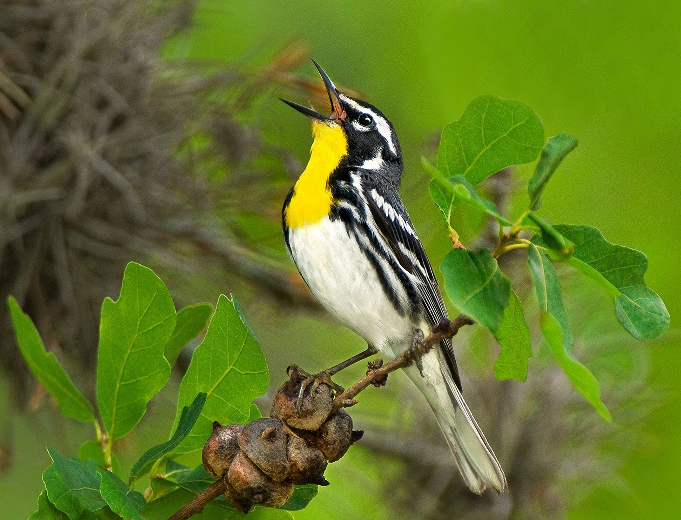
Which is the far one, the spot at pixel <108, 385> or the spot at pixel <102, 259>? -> the spot at pixel <102, 259>
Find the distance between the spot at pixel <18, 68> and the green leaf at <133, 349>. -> 175 millimetres
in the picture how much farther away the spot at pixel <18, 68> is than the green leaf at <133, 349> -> 135 millimetres
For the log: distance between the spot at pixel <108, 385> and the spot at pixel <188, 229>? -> 144 millimetres
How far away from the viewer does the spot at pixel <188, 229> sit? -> 429 millimetres
